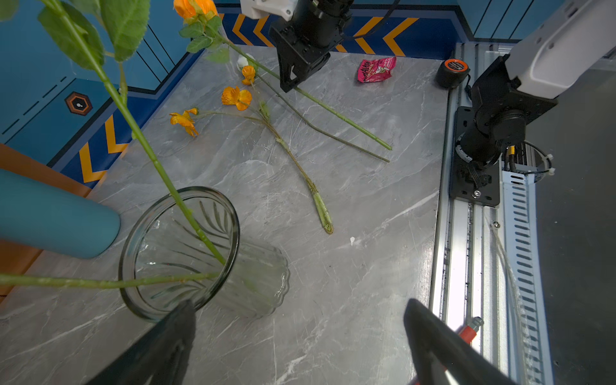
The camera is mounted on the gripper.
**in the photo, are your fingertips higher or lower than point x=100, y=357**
In the photo, the fingertips appear higher than point x=100, y=357.

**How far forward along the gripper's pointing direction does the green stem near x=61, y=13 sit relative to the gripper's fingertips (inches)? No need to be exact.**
That'd be 4in.

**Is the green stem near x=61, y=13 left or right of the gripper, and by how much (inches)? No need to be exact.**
6in to the left, approximately.

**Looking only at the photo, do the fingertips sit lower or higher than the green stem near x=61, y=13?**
The fingertips are lower in the photo.

